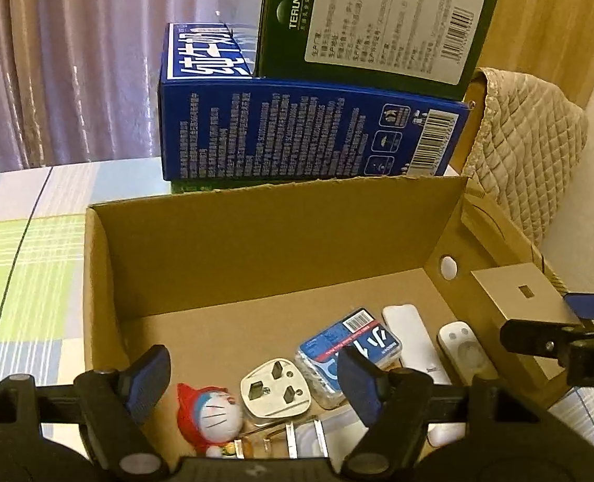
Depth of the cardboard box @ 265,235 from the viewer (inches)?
11.9 inches

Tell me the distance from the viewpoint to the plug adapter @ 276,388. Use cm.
27.3 centimeters

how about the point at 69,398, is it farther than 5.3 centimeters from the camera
yes

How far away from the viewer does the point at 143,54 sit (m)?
1.088 meters

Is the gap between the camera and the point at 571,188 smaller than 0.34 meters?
no

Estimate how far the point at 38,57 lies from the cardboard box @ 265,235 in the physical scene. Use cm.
113.0 centimeters

